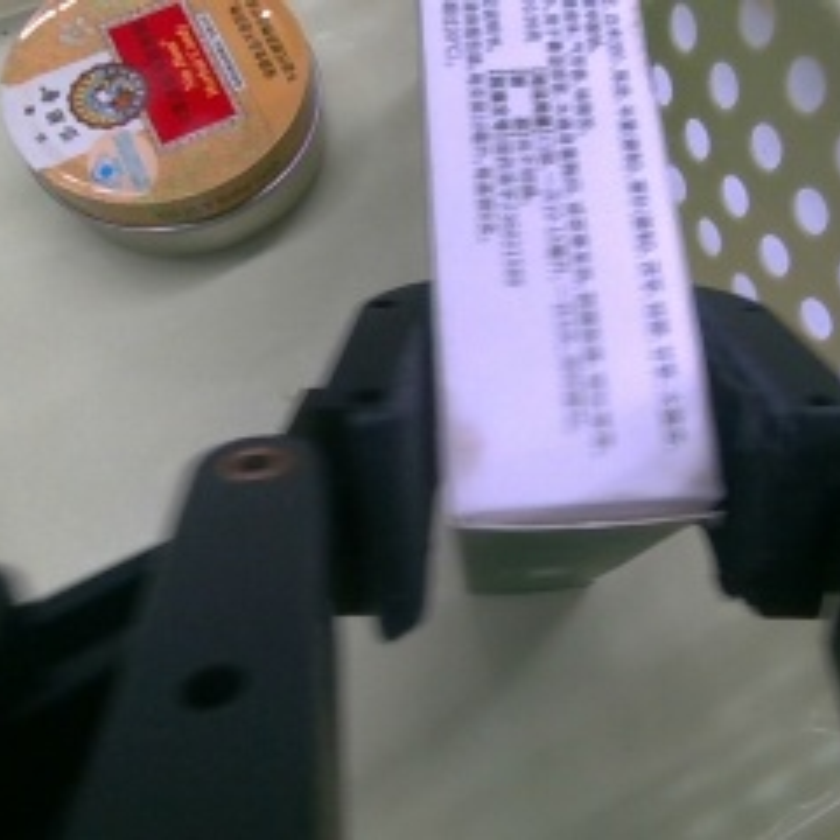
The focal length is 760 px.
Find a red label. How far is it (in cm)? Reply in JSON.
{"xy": [159, 47], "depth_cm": 17.4}
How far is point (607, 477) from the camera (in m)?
0.071
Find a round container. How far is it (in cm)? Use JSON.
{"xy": [159, 92], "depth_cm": 17.1}
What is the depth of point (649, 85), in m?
0.085
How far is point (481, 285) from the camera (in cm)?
7.7
